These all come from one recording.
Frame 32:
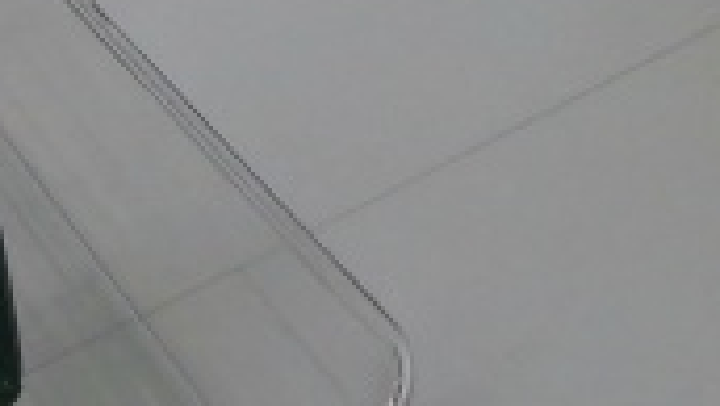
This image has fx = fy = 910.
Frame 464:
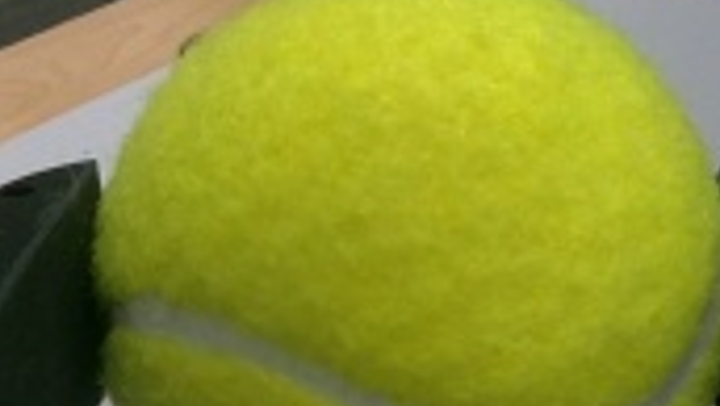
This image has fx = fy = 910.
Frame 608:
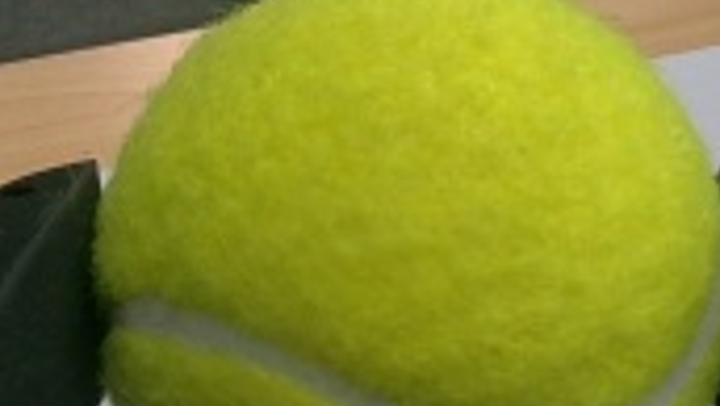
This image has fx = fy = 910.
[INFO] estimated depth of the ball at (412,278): 7.7 cm
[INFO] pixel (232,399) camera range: 8.3 cm
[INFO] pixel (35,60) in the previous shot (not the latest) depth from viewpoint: 50.9 cm
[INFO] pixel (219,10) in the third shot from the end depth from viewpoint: 27.4 cm
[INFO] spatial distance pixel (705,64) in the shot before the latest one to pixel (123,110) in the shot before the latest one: 31.4 cm
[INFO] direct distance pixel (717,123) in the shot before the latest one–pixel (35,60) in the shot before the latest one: 36.5 cm
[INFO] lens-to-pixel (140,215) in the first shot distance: 21.4 cm
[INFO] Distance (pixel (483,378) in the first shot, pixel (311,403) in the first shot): 3.8 cm
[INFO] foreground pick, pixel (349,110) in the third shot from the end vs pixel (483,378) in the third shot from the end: pixel (483,378) in the third shot from the end
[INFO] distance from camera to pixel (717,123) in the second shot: 47.1 cm
